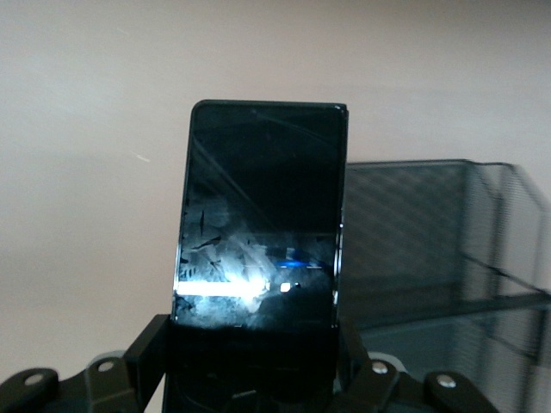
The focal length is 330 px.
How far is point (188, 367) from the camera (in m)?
0.140
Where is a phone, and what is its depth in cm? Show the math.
Location: (259, 249)
Edge pixels: (254, 331), (265, 101)
Apparent size = √((265 − 254)² + (331 − 101)²) = 230 px
Physical size ≈ 9.8 cm
Distance = focal length × physical size ÷ apparent size = 330 × 9.8 ÷ 230 = 14.1 cm
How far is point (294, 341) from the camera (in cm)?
13.9
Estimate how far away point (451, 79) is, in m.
0.425
